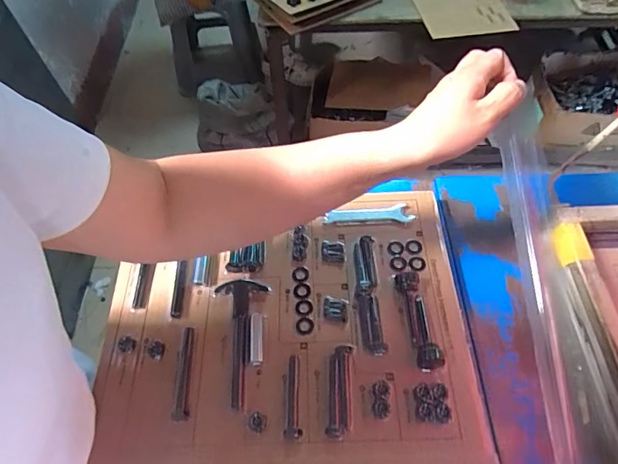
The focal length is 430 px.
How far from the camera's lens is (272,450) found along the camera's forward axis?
40.8 centimetres

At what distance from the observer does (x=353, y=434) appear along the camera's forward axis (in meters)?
0.410

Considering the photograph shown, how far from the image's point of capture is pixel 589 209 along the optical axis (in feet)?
1.681

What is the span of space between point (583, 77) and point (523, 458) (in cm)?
207.2

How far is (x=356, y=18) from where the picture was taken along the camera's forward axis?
4.021 feet

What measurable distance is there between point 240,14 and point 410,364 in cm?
187.3

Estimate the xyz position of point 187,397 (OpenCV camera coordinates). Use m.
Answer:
(-0.123, 0.166, 0.436)

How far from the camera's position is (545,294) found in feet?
1.663

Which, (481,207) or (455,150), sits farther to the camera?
(481,207)

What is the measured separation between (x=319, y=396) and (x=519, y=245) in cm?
31.1

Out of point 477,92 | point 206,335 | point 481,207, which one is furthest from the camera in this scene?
point 481,207

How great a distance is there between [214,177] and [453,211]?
35.3 centimetres

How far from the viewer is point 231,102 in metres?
1.683

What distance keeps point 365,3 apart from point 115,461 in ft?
3.948

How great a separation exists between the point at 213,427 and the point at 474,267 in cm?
35.0

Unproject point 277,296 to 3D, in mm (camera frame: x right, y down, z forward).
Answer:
(-36, 73, 495)

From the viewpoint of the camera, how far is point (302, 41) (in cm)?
238.8

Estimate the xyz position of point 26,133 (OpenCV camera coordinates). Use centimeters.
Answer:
(-17.7, -6.2, 27.2)

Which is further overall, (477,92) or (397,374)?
(397,374)

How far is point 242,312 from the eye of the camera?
0.475m

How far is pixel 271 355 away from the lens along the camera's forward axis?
1.497 feet

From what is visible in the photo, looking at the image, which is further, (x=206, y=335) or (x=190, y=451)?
(x=206, y=335)

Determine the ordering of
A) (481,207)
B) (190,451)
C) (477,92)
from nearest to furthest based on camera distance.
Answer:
(477,92) < (190,451) < (481,207)
